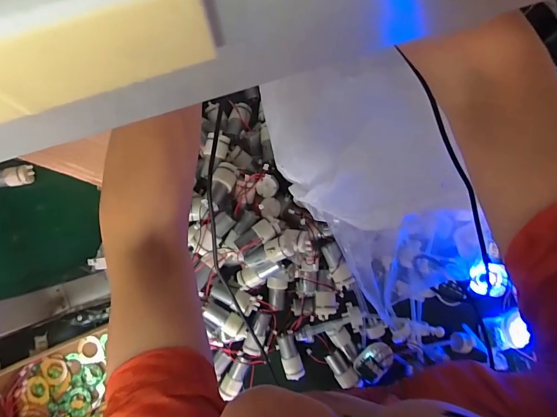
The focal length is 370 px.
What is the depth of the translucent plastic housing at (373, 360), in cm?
53.1
